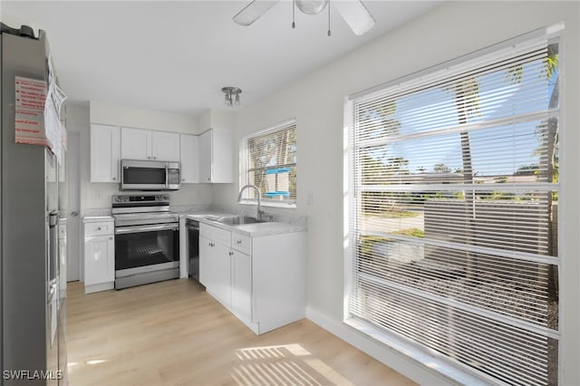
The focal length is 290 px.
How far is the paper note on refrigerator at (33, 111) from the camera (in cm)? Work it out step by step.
Endpoints: (31, 78), (31, 144)
Physical span ≈ 19.9 cm
Span in pixels = 144 - 78 = 66 px
Depth = focal length · physical span / span in pixels = 290 · 19.9 / 66 = 87.4 cm
